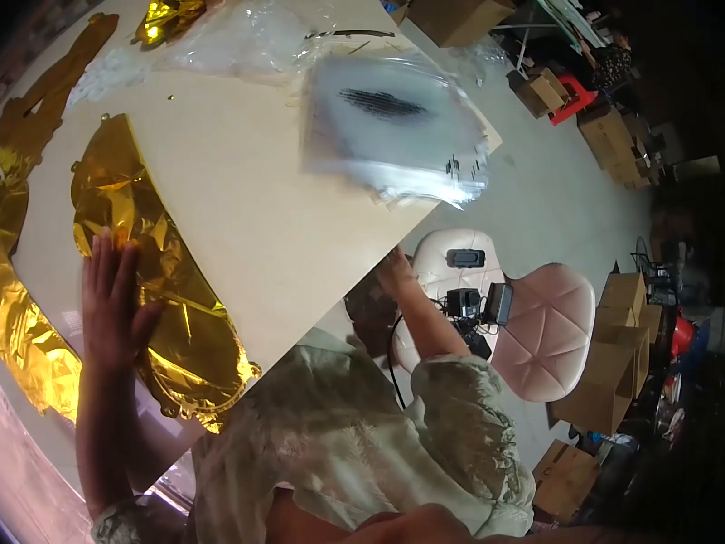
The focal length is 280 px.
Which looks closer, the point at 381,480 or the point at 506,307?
the point at 381,480

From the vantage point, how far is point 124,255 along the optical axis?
0.745 feet

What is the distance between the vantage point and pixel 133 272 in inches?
9.15

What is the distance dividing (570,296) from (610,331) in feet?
6.223

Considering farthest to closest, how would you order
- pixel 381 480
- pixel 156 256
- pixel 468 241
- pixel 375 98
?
pixel 468 241, pixel 375 98, pixel 156 256, pixel 381 480

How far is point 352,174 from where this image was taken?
0.320m

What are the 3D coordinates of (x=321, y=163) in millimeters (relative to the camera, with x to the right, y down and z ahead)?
(-49, -130, 312)

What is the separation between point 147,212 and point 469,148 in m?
0.436

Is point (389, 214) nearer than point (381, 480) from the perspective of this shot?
No

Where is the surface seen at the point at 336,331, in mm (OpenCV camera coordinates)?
(-53, 117, 546)

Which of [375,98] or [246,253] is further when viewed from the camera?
[375,98]

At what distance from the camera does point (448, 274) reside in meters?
0.767

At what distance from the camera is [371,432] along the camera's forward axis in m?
0.242

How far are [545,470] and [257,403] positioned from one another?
237.5 centimetres

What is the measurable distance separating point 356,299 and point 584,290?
0.838 meters

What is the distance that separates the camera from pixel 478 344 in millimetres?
763

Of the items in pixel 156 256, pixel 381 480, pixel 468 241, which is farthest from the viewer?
pixel 468 241

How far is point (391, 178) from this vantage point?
0.329 m

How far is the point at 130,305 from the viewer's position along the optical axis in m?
0.226

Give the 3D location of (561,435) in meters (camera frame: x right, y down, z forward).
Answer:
(1.779, 1.404, 1.679)

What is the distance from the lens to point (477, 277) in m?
0.802

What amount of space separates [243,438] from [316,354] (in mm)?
236

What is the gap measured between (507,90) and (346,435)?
2325 mm
